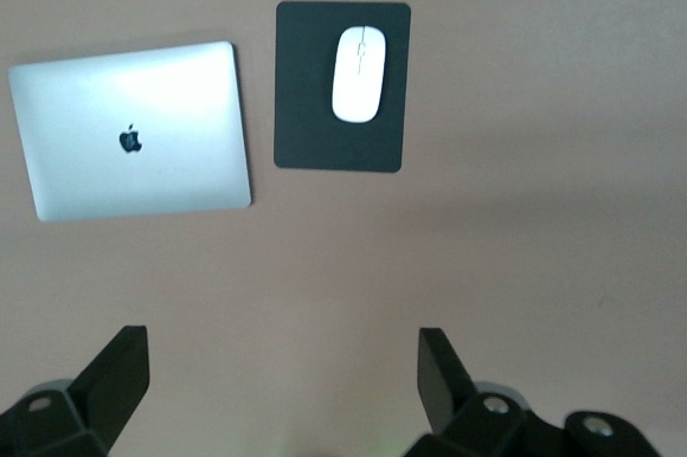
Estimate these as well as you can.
From what the wrist cam shows, up or down to be dead-on the white mouse? Format: JSON Answer: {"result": "up"}
The white mouse left of the gripper? Format: JSON Answer: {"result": false}
In gripper-forward terms, how far away is the white mouse from the tips in millimetres? A rough figure will do. Format: JSON Answer: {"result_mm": 400}
